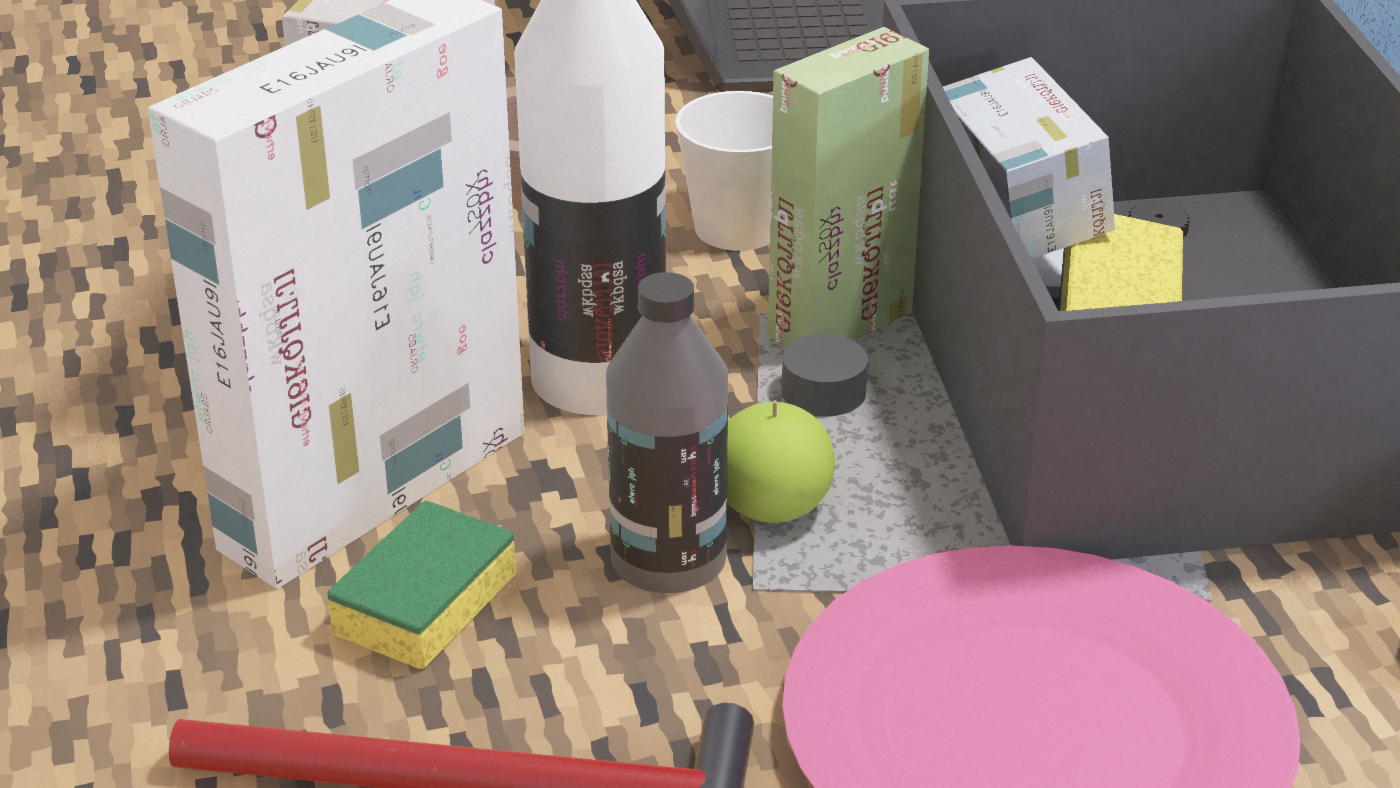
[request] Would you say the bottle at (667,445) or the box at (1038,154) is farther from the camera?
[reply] the box
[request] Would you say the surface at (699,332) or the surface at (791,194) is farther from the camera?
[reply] the surface at (791,194)
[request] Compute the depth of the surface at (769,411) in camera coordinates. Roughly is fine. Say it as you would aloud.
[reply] one hundred thirty-three centimetres
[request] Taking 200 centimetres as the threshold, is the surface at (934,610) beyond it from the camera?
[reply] no
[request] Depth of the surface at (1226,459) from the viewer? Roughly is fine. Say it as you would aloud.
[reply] one hundred twenty-nine centimetres
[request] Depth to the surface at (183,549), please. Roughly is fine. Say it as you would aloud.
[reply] one hundred thirty-three centimetres
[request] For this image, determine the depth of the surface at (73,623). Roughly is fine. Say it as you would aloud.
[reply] one hundred twenty-eight centimetres
